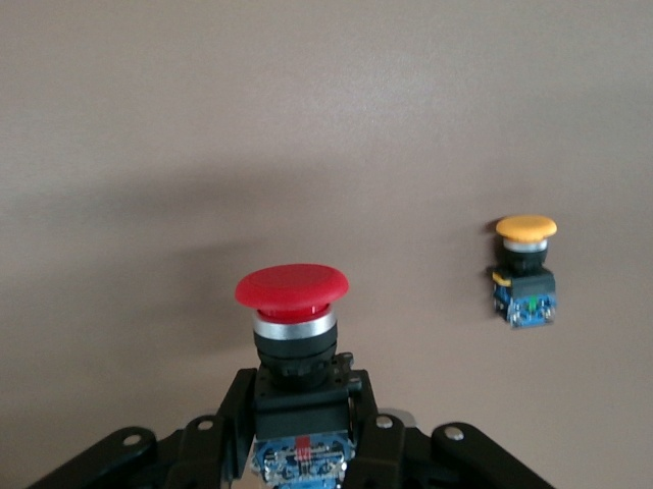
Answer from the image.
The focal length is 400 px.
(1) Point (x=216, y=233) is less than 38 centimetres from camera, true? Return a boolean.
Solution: True
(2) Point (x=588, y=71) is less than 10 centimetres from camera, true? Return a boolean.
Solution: False
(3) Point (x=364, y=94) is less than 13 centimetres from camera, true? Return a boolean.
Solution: False
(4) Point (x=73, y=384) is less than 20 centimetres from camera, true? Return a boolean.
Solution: False
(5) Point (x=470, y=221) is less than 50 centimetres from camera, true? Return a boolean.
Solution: True
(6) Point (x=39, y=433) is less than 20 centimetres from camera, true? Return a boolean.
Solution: False
